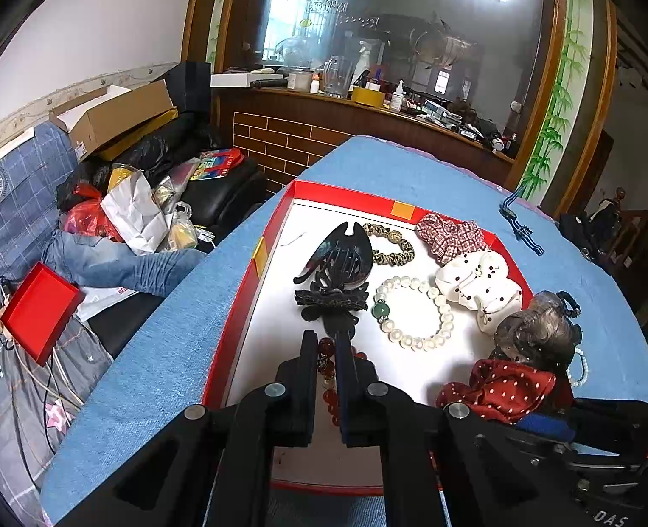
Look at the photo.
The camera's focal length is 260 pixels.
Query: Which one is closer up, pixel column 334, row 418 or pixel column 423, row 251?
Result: Pixel column 334, row 418, I think.
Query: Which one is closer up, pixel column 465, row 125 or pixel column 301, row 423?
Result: Pixel column 301, row 423, I think.
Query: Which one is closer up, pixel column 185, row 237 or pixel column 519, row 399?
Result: Pixel column 519, row 399, I think.
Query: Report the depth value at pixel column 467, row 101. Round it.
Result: 27 inches from the camera.
